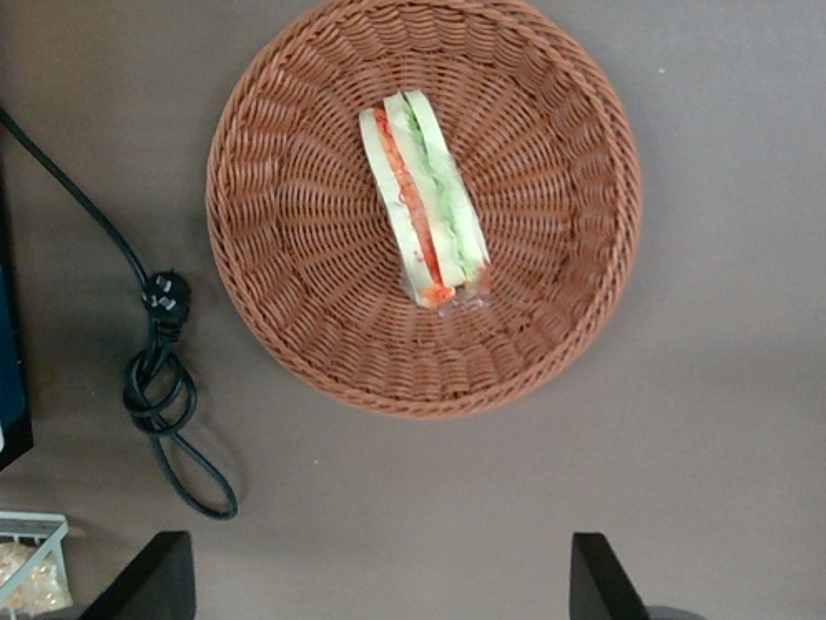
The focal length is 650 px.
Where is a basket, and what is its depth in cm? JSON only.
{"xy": [532, 118], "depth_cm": 44.8}
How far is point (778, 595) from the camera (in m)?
0.587
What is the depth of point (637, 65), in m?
0.448
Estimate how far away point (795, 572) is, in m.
0.578
